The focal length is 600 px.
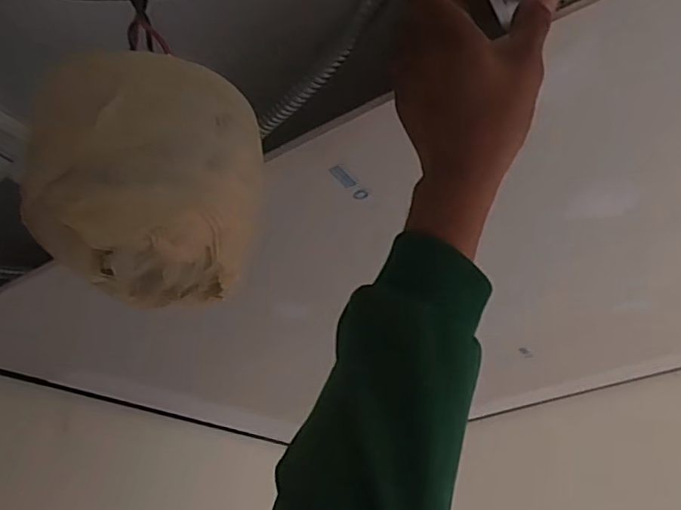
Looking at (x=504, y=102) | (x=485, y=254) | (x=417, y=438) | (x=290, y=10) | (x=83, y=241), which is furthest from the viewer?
(x=485, y=254)

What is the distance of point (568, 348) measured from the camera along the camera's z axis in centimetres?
103.9

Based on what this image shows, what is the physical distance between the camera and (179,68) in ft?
0.839

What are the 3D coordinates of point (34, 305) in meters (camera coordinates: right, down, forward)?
(-0.291, 0.048, 0.574)

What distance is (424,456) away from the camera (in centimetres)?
30.2

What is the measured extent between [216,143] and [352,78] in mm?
286

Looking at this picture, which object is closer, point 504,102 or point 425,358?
point 425,358

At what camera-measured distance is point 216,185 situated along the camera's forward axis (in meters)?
0.252

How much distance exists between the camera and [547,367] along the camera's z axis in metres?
1.053

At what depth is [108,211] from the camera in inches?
8.75

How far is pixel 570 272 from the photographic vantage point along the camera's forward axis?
3.256 ft

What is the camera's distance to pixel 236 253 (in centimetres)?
27.5

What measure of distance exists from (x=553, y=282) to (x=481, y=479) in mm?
360

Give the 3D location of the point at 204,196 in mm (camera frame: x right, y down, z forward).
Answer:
(-55, -24, 246)

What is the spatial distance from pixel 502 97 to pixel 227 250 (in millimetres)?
213

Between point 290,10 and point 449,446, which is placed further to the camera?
point 290,10

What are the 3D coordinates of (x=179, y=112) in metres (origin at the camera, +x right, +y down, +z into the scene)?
(-0.067, -0.059, 0.252)

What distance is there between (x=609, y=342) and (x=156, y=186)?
978mm

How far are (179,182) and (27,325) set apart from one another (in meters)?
0.448

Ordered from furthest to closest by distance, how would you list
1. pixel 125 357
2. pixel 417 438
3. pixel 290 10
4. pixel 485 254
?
1. pixel 485 254
2. pixel 125 357
3. pixel 290 10
4. pixel 417 438

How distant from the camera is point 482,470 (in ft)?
3.429

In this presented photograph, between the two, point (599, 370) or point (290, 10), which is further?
point (599, 370)

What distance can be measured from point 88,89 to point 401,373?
198 mm
